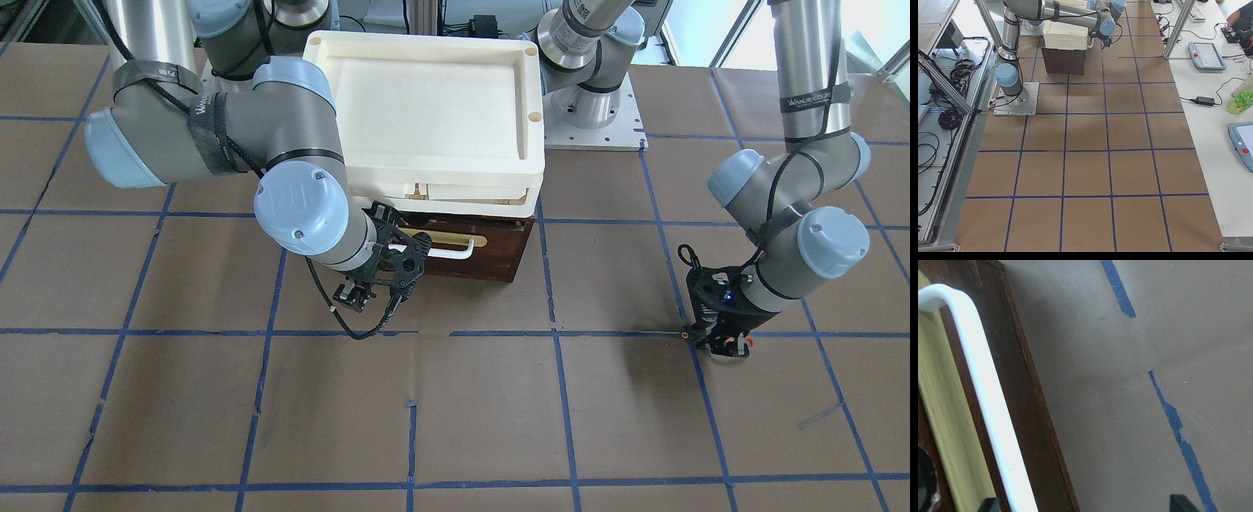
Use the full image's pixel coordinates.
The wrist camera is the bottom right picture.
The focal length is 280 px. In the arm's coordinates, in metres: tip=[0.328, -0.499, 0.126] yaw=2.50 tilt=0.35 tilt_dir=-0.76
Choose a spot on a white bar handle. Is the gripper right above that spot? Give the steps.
White bar handle: at (981, 408)
Going straight down, the gripper lands at: (1118, 450)
Gap right in the image ≈ -0.039 m
Gap up in the image ≈ 0.057 m
Image right, in the arm's axes = (cos(yaw), sin(yaw)) = (cos(2.50), sin(2.50)) = (-0.801, 0.598)
Image up, in the arm's axes = (-sin(yaw), cos(yaw)) = (-0.598, -0.801)
Move = gap right · image right + gap up · image up = -0.039 · (-0.801, 0.598) + 0.057 · (-0.598, -0.801) = (-0.003, -0.069) m
Goal = tip + move = (0.328, -0.499) + (-0.003, -0.069) = (0.325, -0.568) m
Distance to move = √((-0.003)² + (-0.069)²) = 0.069 m
Lined up (within 0.02 m)? 0.069 ≥ 0.02, so no
